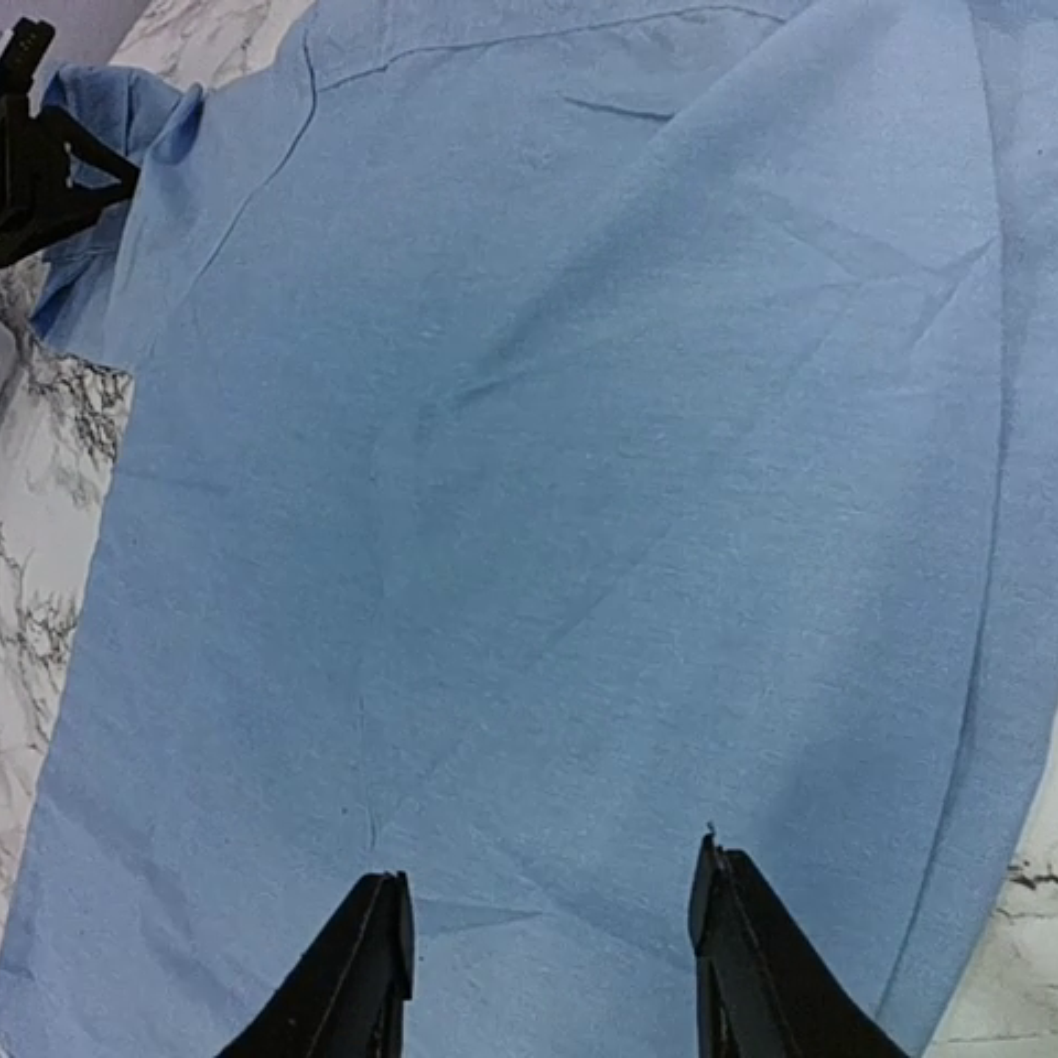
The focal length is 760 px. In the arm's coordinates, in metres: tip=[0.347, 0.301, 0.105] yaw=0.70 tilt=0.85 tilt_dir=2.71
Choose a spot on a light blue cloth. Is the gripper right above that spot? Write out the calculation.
Light blue cloth: pixel (609, 474)
Spot straight below the gripper: (695, 829)
Offset right in the image ~ -0.017 m
Offset up in the image ~ 0.094 m
Image right, in the arm's axes = (cos(yaw), sin(yaw)) = (cos(0.70), sin(0.70)) = (0.765, 0.644)
Image up, in the arm's axes = (-sin(yaw), cos(yaw)) = (-0.644, 0.765)
Move = offset right * image right + offset up * image up = -0.017 * (0.765, 0.644) + 0.094 * (-0.644, 0.765) = (-0.074, 0.061) m
Target = tip + move = (0.347, 0.301) + (-0.074, 0.061) = (0.273, 0.362) m
Length of the move = sqrt((-0.074)**2 + 0.061**2) = 0.096 m
Lined up (within 0.02 m)? 0.096 >= 0.02, so no
